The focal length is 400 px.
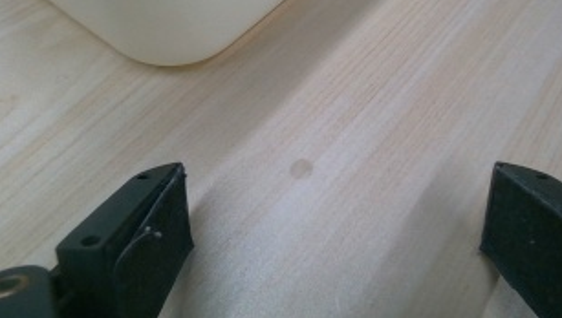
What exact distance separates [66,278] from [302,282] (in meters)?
0.055

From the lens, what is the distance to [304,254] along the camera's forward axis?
0.338ft

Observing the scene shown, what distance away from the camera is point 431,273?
0.327 feet

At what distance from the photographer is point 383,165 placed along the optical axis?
0.376 ft

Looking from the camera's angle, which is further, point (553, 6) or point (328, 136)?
point (553, 6)

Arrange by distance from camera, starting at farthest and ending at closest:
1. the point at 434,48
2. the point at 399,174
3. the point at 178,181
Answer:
the point at 434,48, the point at 399,174, the point at 178,181

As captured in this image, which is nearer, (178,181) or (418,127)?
(178,181)

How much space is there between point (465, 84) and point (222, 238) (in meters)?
0.092

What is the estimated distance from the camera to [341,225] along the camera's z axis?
0.106 m

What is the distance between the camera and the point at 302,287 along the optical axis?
0.099 m

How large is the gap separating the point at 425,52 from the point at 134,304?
0.118 metres

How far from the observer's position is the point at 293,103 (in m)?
0.126

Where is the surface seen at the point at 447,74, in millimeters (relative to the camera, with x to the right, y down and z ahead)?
(56, -29, 130)

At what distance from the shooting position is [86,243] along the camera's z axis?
0.211 feet

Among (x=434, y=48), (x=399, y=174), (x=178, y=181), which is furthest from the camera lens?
(x=434, y=48)

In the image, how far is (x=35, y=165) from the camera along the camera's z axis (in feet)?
0.386

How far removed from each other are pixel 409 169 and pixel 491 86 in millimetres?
44

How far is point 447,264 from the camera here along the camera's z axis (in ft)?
0.330

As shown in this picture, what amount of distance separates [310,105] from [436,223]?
52 millimetres

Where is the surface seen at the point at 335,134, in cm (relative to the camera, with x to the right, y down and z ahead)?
(1.7, -0.7, 12.0)

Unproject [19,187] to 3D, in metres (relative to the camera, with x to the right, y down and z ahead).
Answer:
(-0.074, 0.008, 0.114)

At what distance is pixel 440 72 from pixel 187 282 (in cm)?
10.2
